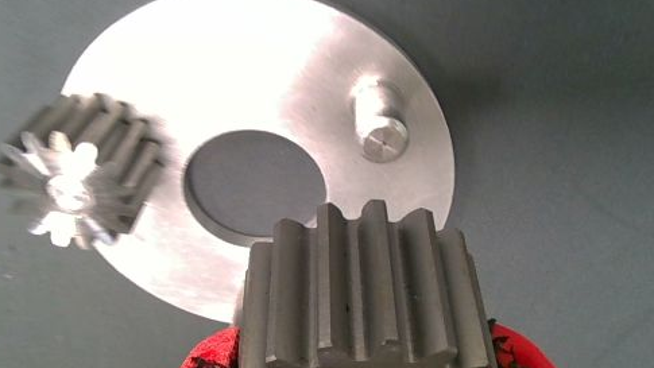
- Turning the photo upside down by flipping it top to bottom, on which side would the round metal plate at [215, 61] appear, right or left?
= left
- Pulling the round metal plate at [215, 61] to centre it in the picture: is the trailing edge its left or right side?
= left
